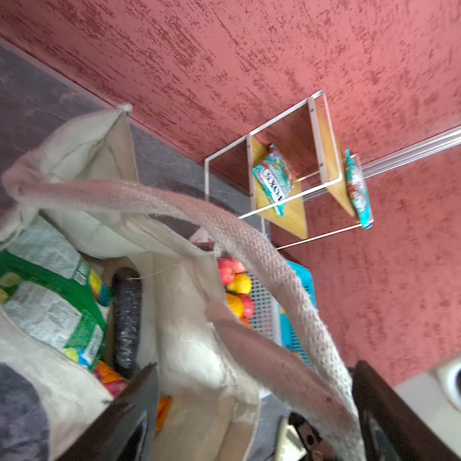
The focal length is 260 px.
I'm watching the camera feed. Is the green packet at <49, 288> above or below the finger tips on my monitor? above
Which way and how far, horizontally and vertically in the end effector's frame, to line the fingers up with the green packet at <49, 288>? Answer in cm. left by 20.8 centimeters, down by 8.1 centimeters
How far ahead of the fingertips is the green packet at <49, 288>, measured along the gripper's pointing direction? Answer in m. 0.152 meters
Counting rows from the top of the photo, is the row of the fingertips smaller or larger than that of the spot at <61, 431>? smaller
